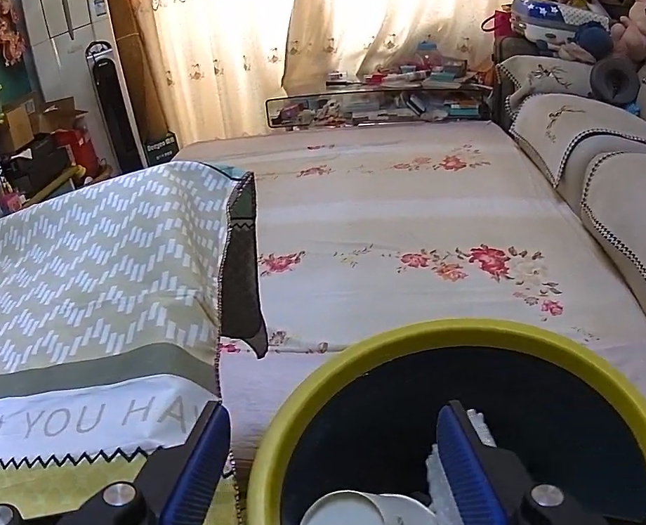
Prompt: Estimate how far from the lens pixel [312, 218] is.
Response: 145.0 centimeters.

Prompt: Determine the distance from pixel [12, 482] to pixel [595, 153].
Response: 147.7 centimeters.

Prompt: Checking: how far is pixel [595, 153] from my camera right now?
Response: 113.1 centimeters.

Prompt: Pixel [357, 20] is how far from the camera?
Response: 236.6 centimeters.

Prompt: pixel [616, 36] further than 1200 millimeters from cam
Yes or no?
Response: Yes.

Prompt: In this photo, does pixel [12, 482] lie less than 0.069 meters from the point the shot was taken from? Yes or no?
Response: No.

